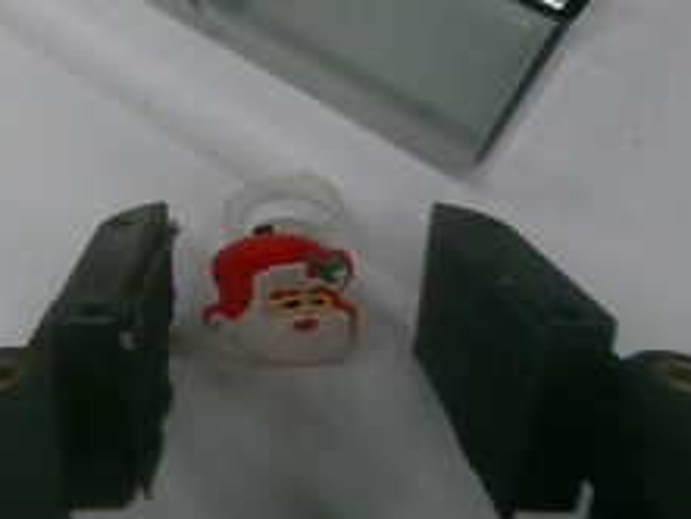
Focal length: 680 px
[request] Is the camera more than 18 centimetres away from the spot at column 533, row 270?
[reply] no
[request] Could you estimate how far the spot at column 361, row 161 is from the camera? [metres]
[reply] It's roughly 0.131 metres from the lens.
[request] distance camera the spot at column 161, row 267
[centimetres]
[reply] Around 8.3 centimetres.
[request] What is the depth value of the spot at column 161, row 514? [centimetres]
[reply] I'd say 9.8 centimetres.
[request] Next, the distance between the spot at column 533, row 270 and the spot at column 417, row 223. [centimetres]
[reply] About 4.6 centimetres apart.
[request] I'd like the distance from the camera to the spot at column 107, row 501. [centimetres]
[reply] Around 7.5 centimetres.
